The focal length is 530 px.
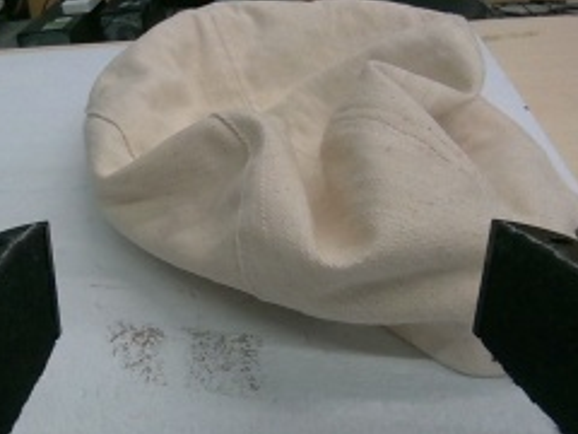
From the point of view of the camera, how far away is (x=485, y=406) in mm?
150

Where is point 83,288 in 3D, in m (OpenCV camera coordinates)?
(-0.077, 0.027, 0.187)

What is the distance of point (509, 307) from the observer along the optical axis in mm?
94

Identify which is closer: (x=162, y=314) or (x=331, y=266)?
(x=331, y=266)

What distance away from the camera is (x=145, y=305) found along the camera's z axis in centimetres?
18.1

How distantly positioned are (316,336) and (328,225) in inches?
1.67

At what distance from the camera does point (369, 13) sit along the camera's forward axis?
28.9 cm

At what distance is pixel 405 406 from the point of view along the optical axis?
14.9 centimetres

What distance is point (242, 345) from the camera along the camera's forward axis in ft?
0.543

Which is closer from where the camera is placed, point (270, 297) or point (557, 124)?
point (270, 297)

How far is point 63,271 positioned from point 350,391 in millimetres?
117

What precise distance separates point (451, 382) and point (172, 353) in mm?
83

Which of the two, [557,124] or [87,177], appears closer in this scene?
[87,177]

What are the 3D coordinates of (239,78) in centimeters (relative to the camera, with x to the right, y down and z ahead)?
(-2.7, -7.3, 27.8)

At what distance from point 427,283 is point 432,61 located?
126 mm

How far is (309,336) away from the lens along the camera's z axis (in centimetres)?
16.9

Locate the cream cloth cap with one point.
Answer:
[316,145]

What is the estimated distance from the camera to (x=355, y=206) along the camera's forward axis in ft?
0.467
